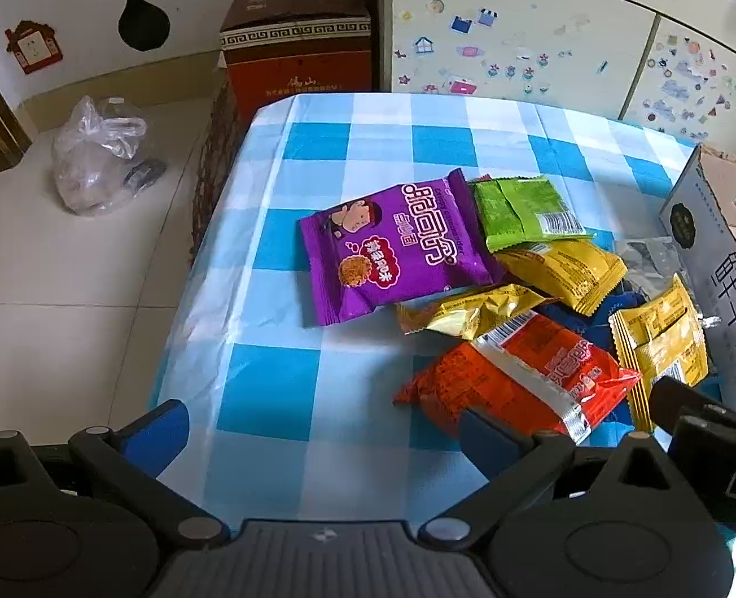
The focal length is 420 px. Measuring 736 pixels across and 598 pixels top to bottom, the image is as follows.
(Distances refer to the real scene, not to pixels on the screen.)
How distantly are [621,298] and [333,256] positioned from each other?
174 mm

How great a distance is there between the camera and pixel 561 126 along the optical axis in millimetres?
358

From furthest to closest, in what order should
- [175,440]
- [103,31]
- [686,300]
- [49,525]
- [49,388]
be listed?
[103,31] → [49,388] → [686,300] → [175,440] → [49,525]

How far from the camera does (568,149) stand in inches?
13.40

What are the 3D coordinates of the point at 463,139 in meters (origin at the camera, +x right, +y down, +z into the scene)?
(0.085, -0.138, 0.341)

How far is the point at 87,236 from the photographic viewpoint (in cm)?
64.5

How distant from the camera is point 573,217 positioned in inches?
9.29

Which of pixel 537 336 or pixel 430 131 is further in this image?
pixel 430 131

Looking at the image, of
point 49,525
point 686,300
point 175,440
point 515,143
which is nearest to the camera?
point 49,525

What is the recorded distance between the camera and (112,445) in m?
0.088

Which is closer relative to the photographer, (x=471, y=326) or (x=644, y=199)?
(x=471, y=326)

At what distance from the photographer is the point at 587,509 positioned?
61 millimetres

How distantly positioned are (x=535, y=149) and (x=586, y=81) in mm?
118

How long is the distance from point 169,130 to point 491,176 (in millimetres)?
763

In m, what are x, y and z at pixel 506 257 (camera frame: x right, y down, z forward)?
(0.081, -0.024, 0.235)

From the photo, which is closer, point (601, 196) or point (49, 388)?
point (601, 196)

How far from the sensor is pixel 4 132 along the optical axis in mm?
715

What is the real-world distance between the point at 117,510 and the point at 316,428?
168 millimetres

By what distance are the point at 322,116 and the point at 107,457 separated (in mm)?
352

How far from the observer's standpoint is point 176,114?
2.698 feet

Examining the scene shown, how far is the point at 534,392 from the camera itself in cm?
17.3

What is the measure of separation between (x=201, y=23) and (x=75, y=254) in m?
0.545

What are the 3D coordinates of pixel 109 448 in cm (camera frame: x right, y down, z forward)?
(-5.8, 3.4, 7.8)
